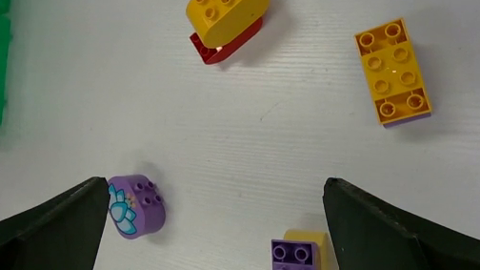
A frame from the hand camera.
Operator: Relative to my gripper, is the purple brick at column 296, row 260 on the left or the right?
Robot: Confirmed: right.
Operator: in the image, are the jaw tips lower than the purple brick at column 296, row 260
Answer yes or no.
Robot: No.
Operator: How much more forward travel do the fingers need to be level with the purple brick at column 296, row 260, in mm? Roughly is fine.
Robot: The purple brick at column 296, row 260: 24mm.
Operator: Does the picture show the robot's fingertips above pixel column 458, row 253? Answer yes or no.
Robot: Yes.
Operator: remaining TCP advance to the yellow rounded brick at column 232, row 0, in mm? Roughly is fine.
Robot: About 170mm along the axis.
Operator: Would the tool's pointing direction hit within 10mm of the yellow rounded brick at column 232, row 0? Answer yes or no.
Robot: No
